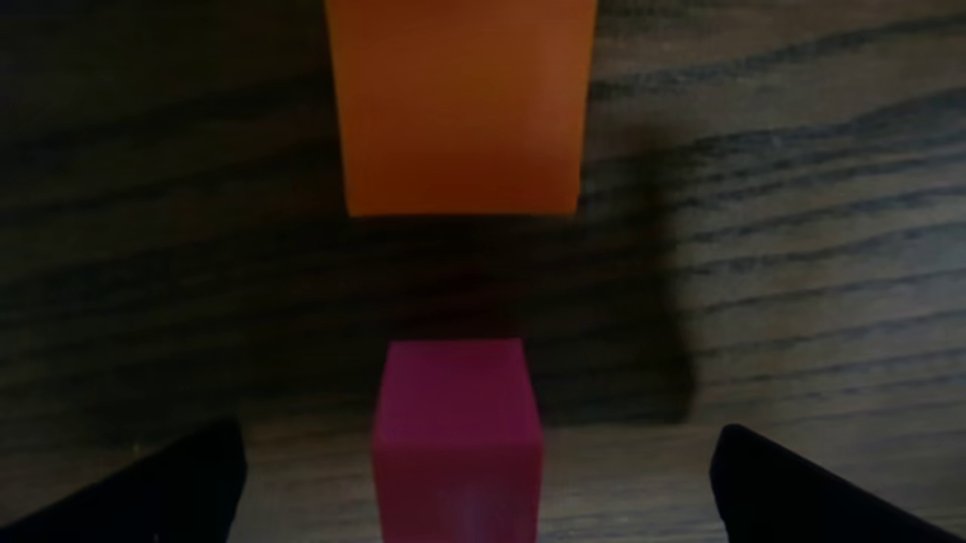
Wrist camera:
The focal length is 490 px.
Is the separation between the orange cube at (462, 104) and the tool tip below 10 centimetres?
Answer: yep
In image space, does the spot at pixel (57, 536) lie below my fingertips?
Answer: yep
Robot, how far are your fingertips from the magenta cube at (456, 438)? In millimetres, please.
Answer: 29
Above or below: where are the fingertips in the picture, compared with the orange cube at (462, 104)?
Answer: below
